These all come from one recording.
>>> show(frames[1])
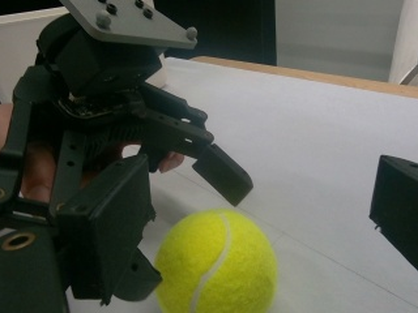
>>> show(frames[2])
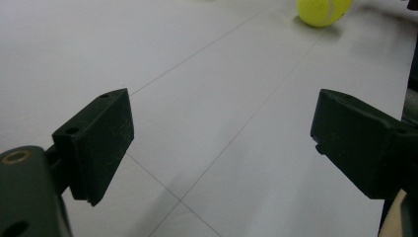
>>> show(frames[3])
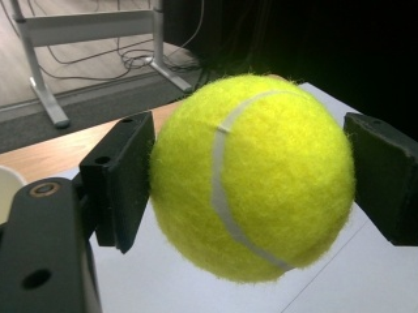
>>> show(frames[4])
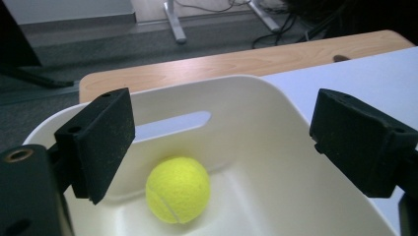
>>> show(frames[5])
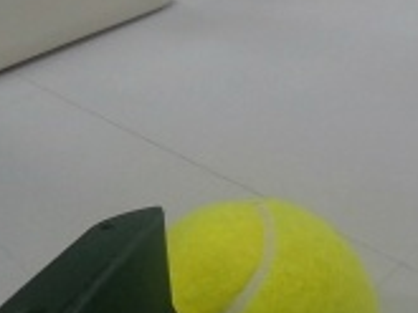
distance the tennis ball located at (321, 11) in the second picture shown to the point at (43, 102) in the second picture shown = 12.3 inches
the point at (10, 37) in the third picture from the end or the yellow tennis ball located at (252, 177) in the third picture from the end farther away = the point at (10, 37) in the third picture from the end
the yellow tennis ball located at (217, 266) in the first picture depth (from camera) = 5.2 inches
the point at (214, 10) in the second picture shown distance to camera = 11.9 inches
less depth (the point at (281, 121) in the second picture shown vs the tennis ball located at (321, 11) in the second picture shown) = the point at (281, 121) in the second picture shown
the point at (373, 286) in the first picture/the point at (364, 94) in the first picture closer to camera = the point at (373, 286) in the first picture
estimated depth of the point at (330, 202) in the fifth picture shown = 9.3 inches
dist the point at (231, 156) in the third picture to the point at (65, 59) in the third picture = 91.0 inches
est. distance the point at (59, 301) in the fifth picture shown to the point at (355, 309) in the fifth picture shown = 3.0 inches
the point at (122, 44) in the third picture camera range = 93.0 inches
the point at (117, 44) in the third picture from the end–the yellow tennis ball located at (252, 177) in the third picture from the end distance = 100.6 inches
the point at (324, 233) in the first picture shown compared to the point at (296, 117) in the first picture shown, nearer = the point at (324, 233) in the first picture shown
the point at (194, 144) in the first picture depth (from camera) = 7.4 inches
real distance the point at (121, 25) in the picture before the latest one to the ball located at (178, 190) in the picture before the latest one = 65.3 inches
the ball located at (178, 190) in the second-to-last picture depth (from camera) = 8.1 inches
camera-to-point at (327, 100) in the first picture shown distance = 15.4 inches
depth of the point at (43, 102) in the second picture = 6.5 inches
